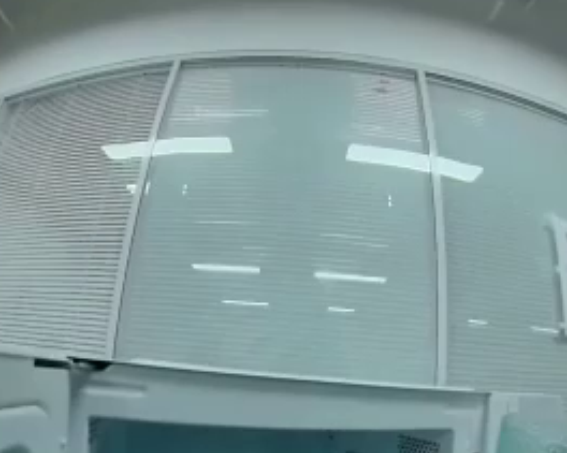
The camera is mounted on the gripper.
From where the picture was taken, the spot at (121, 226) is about 1149 mm away.
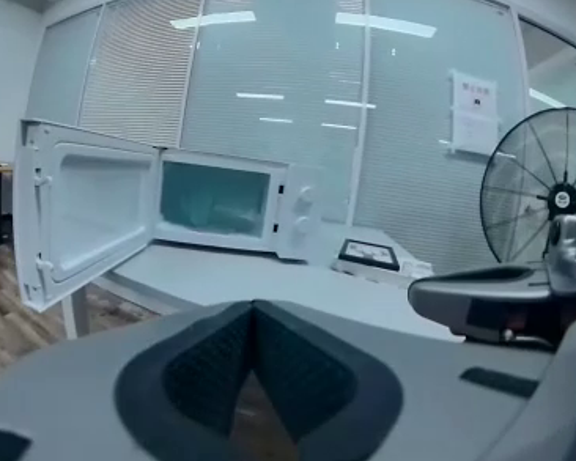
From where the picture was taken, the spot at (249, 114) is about 1239 mm away.
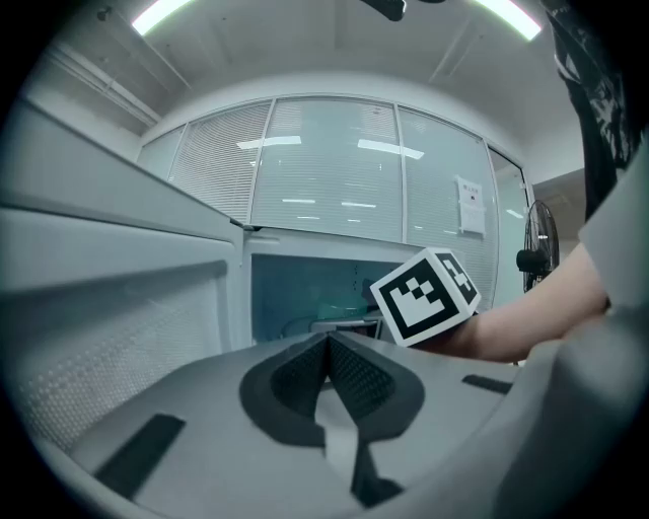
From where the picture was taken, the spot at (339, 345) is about 93 mm away.
